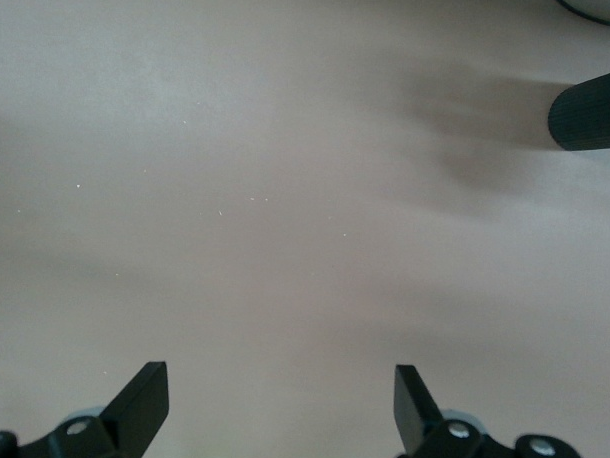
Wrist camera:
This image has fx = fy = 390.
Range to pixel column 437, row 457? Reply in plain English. Close to 0.094 m.
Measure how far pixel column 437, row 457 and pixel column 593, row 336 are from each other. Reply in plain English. Straight line: 0.688 m.
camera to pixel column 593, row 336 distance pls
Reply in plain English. Somewhere near 0.613 m.
